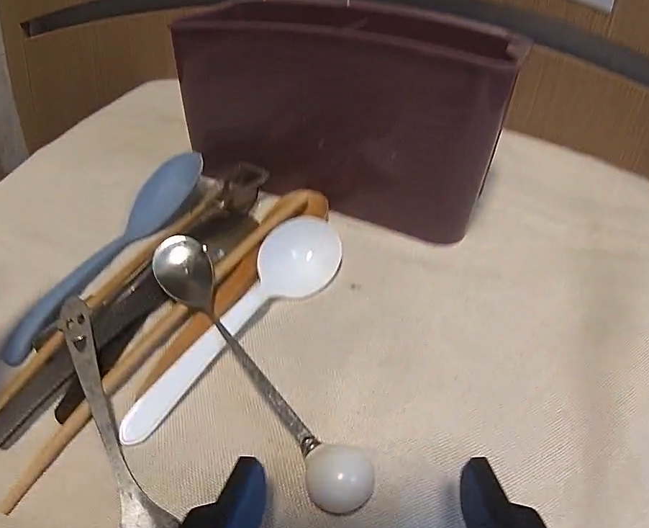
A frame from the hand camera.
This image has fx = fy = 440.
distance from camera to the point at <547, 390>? 0.155 m
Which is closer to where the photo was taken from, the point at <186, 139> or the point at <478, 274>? The point at <478, 274>
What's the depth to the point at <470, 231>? 0.235 m
